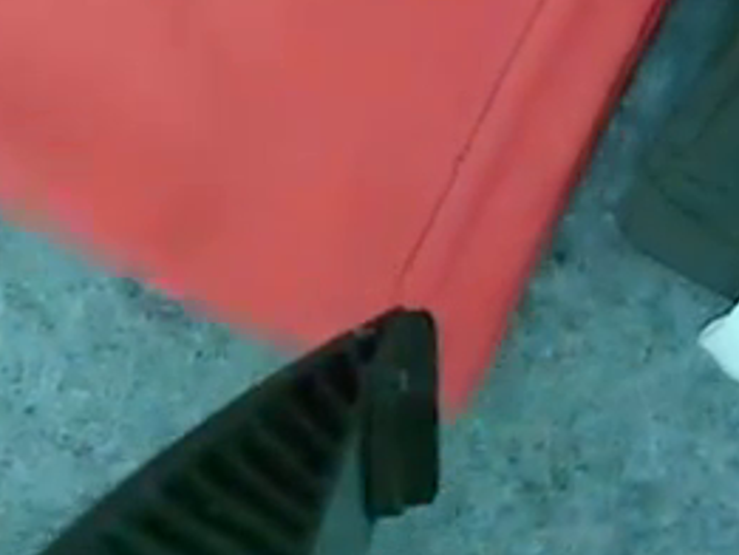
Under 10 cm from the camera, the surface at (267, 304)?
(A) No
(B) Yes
A
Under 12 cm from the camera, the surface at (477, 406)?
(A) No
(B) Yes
A
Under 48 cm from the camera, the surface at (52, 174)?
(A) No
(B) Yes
B
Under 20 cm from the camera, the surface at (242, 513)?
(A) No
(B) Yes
B
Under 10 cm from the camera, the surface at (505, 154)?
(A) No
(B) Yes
A
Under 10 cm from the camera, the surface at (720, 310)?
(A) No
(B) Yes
A
